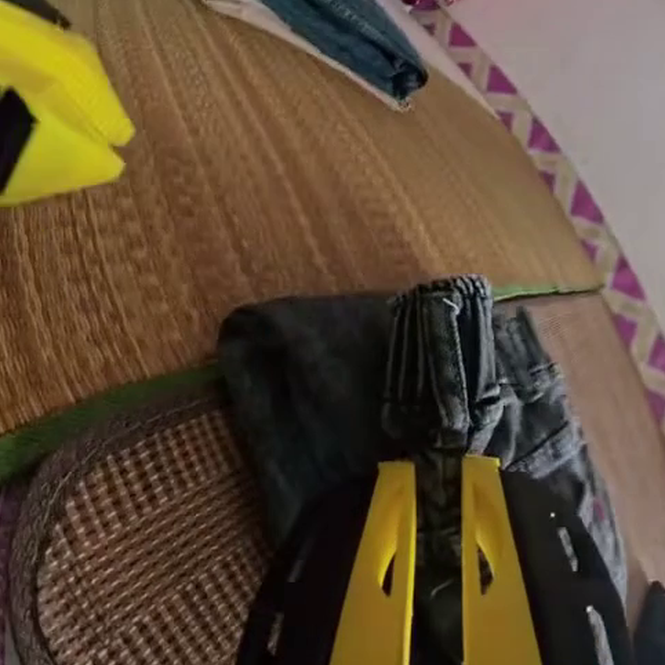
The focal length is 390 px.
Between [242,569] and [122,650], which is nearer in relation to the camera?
[122,650]

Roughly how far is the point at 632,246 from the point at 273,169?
1.778m

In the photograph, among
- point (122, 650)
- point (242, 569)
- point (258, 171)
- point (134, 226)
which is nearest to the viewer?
point (122, 650)

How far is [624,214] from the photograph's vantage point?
57.67 inches

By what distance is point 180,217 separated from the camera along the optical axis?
0.282m

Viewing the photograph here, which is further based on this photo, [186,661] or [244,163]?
[244,163]

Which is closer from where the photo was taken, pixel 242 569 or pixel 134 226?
pixel 242 569

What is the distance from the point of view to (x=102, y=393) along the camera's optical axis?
0.631ft

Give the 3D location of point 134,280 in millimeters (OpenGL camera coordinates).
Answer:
(-122, 38, -237)

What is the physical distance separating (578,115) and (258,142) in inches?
73.28

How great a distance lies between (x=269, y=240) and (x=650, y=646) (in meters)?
0.789

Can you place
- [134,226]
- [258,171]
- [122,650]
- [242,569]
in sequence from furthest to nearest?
1. [258,171]
2. [134,226]
3. [242,569]
4. [122,650]

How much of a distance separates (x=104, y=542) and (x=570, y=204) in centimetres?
203.1

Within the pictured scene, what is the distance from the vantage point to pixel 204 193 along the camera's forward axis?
305mm

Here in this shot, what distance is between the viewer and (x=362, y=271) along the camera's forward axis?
37.6cm

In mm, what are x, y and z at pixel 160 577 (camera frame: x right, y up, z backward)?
(-90, -106, -158)

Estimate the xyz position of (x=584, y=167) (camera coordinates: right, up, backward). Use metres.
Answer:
(1.084, 0.862, -1.557)

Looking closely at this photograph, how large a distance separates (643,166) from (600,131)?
0.256m

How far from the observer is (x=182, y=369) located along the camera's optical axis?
228 millimetres

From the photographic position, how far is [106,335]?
210 mm

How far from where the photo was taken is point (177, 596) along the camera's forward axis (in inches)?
6.23

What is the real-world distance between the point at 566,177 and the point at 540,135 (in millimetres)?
250

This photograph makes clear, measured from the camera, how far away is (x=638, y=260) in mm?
1448
